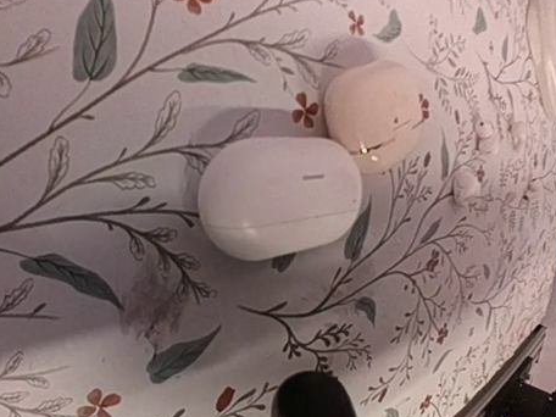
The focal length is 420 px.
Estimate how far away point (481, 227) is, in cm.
28.2
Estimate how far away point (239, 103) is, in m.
0.13
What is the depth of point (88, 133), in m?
0.11
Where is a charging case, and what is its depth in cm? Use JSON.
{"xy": [277, 196], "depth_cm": 12.3}
